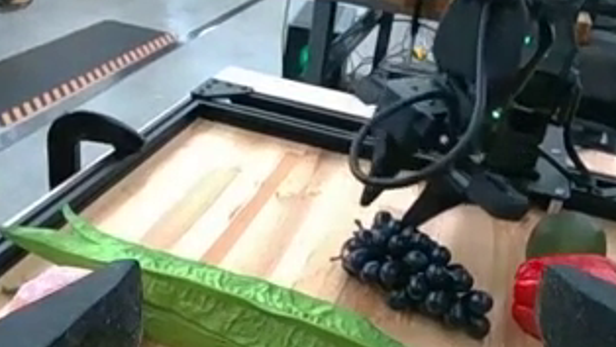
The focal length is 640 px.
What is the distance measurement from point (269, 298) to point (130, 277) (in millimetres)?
316

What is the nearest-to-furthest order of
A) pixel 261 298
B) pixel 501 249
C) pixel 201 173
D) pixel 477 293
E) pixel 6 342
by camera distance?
1. pixel 6 342
2. pixel 261 298
3. pixel 477 293
4. pixel 501 249
5. pixel 201 173

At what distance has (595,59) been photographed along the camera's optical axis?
4.846 feet

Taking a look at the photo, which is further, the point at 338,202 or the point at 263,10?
the point at 263,10

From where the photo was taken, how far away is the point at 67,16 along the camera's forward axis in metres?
3.621

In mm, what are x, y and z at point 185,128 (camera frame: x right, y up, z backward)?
(-140, 51, -725)

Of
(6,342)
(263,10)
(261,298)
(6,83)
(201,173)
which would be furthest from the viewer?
(263,10)

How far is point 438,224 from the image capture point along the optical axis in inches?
24.22

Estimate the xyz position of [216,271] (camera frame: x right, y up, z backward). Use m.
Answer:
(-0.061, -0.065, -0.420)

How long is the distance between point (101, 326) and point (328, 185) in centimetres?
57.3

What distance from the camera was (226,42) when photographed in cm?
351.7

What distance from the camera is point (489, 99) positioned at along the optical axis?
0.471m

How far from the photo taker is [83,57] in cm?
311.9

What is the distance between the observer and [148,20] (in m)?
3.703

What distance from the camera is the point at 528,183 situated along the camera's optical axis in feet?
2.191

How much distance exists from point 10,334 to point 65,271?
13.54 inches

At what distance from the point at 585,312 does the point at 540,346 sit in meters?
0.425

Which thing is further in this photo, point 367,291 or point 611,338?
point 367,291

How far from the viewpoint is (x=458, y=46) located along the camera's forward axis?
0.480 meters

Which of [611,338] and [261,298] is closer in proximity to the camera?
[611,338]

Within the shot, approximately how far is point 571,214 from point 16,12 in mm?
3697

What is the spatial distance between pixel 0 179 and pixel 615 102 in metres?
1.857

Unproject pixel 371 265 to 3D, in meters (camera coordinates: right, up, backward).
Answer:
(0.050, -0.073, -0.504)
